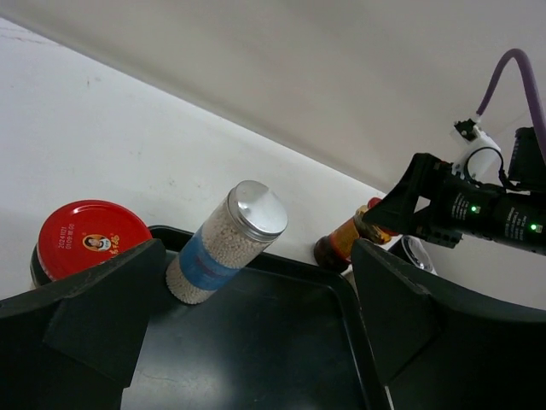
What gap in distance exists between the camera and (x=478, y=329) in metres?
0.061

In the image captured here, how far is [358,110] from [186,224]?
1.542ft

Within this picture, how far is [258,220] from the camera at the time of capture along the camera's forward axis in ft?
0.916

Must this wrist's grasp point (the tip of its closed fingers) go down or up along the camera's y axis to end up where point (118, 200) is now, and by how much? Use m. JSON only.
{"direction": "up", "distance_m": 0.028}

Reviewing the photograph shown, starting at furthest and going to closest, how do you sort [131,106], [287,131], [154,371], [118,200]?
[287,131]
[131,106]
[118,200]
[154,371]

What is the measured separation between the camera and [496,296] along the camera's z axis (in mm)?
737

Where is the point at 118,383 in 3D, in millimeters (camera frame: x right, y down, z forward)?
(-48, 56, 106)

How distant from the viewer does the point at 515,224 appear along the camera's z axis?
321 millimetres

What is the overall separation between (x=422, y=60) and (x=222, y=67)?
1.264ft

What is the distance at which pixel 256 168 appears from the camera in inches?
23.66

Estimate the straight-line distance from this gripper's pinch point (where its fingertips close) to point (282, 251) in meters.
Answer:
0.364

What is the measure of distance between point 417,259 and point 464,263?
0.440 meters

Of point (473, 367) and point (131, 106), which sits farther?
point (131, 106)

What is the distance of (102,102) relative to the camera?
0.470m

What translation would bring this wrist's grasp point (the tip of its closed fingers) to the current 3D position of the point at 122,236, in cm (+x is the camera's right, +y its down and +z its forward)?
(-8.8, 0.0, 6.4)

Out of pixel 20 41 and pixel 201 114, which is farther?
pixel 201 114

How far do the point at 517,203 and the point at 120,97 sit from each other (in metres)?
0.526

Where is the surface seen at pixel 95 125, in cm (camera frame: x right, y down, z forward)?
(-22.6, -11.2, 43.8)

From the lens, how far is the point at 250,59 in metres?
0.586

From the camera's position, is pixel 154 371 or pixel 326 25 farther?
pixel 326 25

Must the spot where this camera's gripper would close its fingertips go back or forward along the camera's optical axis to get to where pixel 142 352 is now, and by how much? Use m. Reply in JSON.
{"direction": "forward", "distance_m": 0.158}

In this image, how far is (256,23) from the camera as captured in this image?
1.770ft

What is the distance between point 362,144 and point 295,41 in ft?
1.016

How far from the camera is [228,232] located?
0.287 metres

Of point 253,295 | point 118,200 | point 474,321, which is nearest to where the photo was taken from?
point 474,321

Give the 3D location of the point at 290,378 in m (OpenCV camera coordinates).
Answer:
(0.028, 0.196, 0.384)

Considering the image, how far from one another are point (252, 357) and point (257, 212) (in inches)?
7.32
